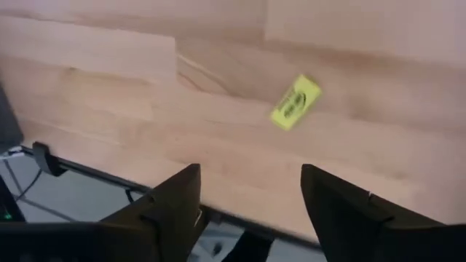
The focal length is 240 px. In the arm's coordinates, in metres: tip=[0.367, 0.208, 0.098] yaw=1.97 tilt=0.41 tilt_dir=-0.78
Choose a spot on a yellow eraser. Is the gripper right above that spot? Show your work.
Yellow eraser: pixel (295, 102)
Spot straight below the gripper: (291, 97)
Offset right in the picture ≈ 0.004 m
Offset up in the picture ≈ -0.003 m
Picture right, in the arm's axes = (cos(yaw), sin(yaw)) = (cos(1.97), sin(1.97)) = (-0.389, 0.921)
Picture up, in the arm's axes = (-sin(yaw), cos(yaw)) = (-0.921, -0.389)
Move = offset right × picture right + offset up × picture up = 0.004 × (-0.389, 0.921) + (-0.003) × (-0.921, -0.389) = (0.001, 0.005) m
Target = tip + move = (0.367, 0.208) + (0.001, 0.005) = (0.368, 0.213) m
Length of the move = √(0.001² + 0.005²) = 0.005 m
Lined up (within 0.02 m)? 0.005 < 0.02, so yes
